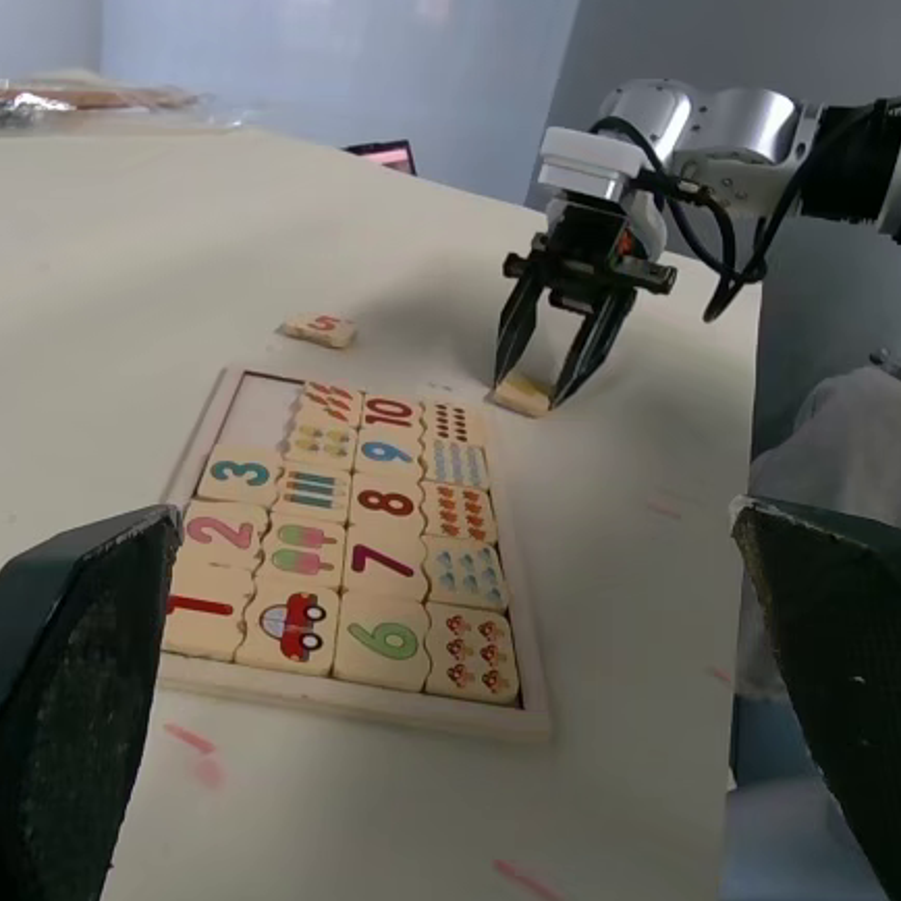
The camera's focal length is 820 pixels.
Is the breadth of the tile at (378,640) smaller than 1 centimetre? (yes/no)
No.
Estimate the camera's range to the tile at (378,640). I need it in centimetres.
24.5 centimetres.
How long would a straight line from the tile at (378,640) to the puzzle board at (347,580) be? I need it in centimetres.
2.7 centimetres.
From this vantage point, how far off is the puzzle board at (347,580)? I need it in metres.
0.266 metres.
